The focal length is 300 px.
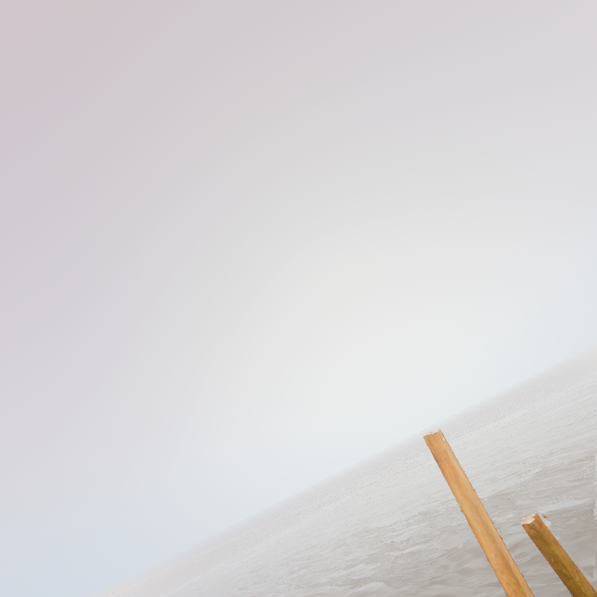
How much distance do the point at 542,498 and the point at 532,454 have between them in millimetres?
14356

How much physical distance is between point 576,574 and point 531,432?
43930 millimetres

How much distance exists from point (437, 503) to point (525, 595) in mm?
30528

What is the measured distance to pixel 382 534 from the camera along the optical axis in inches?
1106

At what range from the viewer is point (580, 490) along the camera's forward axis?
17144mm

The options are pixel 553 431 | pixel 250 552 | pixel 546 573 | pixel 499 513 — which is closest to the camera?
pixel 546 573

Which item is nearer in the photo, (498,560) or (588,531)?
(498,560)

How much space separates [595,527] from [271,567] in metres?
38.3

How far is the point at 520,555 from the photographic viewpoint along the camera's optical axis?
13692 mm

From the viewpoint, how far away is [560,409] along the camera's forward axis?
159ft

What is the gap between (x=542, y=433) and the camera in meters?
37.4

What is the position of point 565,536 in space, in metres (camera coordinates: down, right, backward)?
(10.55, 11.82, -13.43)

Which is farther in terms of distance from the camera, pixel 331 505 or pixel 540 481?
pixel 331 505

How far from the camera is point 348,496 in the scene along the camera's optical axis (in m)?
77.2

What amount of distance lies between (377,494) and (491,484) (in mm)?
34636

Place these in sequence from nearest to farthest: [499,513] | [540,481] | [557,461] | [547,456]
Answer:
[499,513]
[540,481]
[557,461]
[547,456]

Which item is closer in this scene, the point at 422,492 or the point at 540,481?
the point at 540,481

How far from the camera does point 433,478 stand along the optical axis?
4348cm

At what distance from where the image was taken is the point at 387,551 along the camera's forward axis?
22.8m

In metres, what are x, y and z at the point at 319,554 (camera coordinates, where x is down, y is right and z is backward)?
(27.32, 2.26, -32.41)

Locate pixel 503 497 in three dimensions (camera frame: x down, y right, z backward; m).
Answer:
(14.45, 14.89, -22.00)

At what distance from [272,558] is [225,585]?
691 centimetres

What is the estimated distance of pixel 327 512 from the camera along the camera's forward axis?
220 ft
